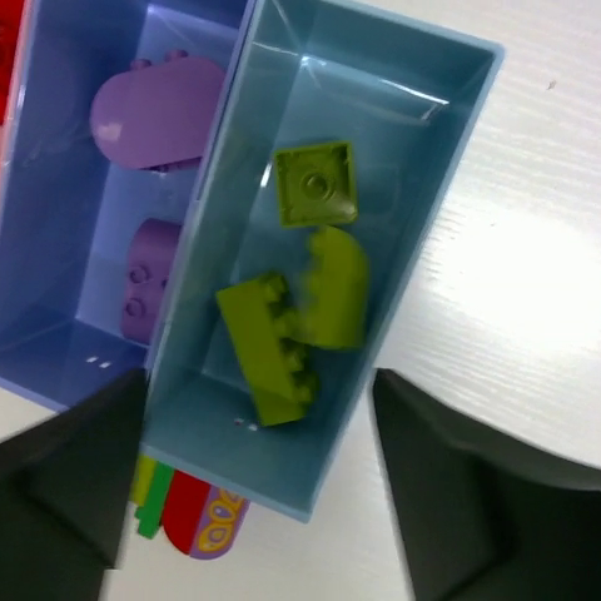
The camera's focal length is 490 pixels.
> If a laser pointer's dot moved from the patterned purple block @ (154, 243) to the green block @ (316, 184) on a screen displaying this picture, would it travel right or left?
Right
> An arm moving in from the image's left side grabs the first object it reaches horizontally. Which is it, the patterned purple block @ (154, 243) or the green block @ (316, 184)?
The patterned purple block
